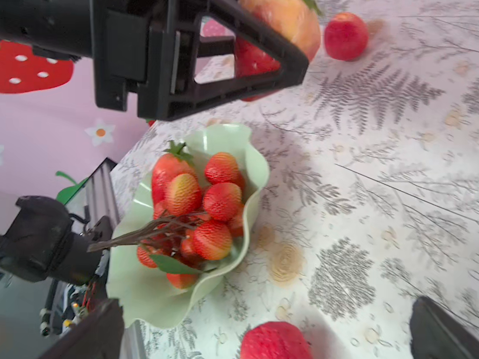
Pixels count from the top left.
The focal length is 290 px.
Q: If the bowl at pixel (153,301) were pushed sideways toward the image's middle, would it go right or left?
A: Right
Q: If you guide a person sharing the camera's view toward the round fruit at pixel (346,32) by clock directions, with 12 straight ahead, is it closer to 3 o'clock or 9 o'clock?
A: 3 o'clock
